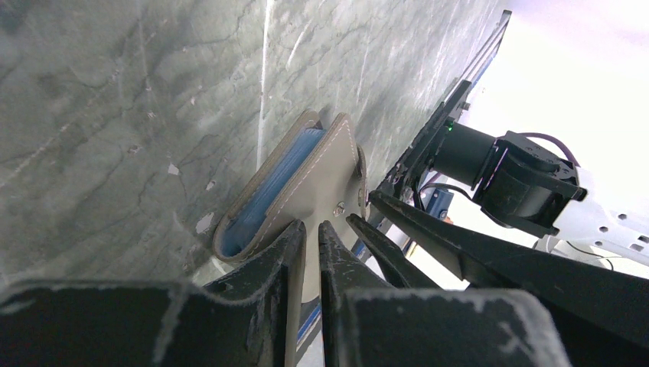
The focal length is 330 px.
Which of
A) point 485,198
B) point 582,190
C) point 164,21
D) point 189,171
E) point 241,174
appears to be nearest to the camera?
point 164,21

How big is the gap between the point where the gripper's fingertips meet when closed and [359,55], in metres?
0.085

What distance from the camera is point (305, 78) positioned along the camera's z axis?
0.132 meters

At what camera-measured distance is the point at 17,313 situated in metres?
0.032

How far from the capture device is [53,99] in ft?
0.211

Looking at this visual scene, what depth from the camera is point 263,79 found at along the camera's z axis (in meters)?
0.112

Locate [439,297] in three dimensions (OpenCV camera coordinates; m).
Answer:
(0.012, 0.011, 0.034)

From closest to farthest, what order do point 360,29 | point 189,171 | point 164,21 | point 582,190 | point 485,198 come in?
point 164,21 → point 189,171 → point 360,29 → point 582,190 → point 485,198

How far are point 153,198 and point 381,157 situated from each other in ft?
0.655

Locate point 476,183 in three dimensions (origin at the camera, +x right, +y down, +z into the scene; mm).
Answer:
(168, -3, 363)

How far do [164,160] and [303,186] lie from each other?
5.8 centimetres

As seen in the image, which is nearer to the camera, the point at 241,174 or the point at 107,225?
the point at 107,225

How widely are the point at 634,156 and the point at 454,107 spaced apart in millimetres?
398

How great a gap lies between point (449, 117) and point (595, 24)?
29.7 cm

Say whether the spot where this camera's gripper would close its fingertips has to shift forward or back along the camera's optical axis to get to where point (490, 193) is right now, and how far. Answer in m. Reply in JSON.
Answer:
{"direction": "forward", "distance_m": 0.200}

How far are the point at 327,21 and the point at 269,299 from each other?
0.106 meters

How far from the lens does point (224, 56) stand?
94 mm

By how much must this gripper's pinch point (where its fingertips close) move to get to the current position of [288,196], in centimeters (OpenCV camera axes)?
(-0.8, -1.3, -1.9)

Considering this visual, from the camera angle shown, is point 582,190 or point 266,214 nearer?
point 266,214

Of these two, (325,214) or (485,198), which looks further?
(485,198)

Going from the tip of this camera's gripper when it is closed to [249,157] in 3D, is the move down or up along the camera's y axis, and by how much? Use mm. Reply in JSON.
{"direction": "up", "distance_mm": 28}

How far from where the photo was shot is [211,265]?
0.134 m

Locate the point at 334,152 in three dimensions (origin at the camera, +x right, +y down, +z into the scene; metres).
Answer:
(0.005, -0.015, 0.147)

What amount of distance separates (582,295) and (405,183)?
0.236m

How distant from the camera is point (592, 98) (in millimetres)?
533

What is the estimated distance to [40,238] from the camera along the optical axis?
7.4 cm

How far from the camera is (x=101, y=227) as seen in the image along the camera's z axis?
8.5 cm
